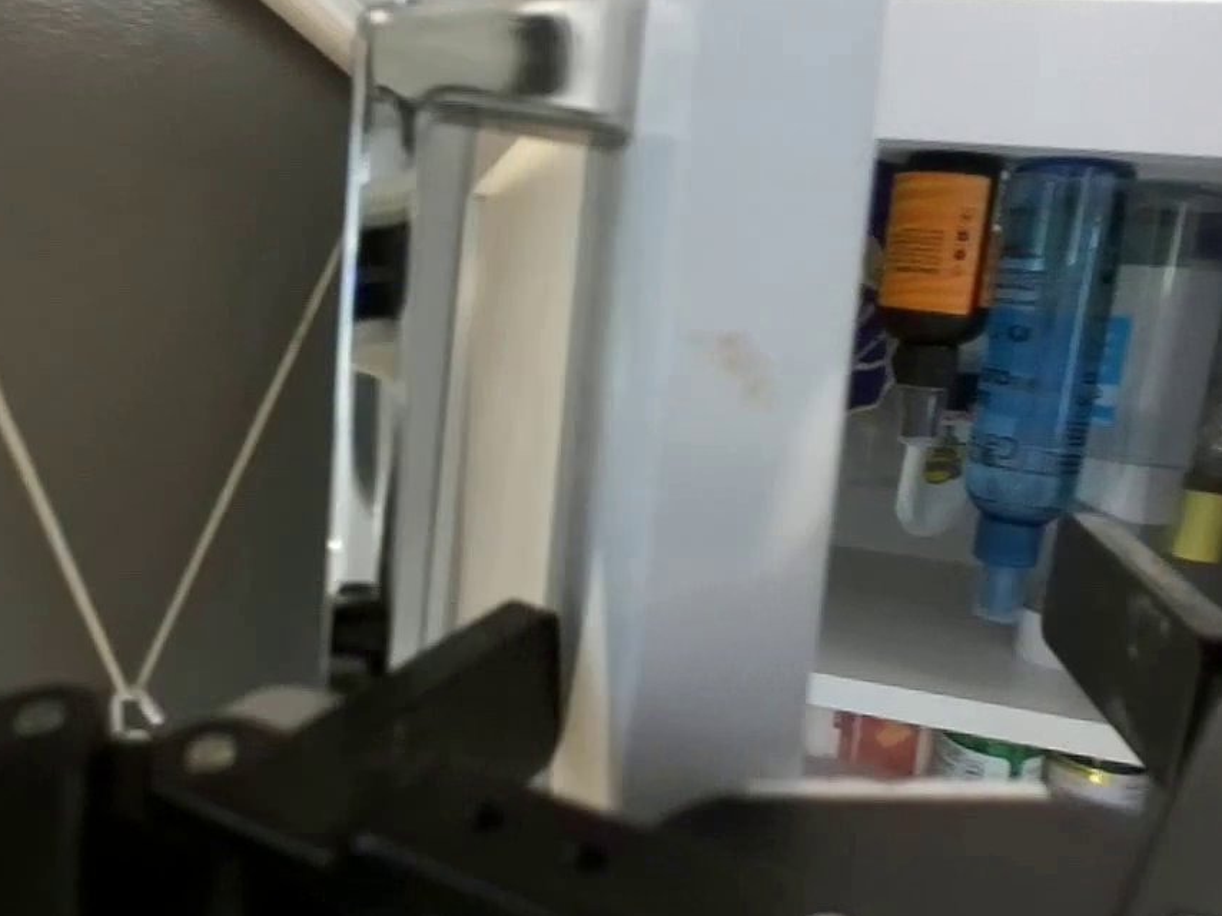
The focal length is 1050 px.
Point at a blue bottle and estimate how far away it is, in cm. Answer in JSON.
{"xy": [1065, 191], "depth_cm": 42.9}
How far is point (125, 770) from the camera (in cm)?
9.6
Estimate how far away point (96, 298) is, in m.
0.310
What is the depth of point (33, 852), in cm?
8.5
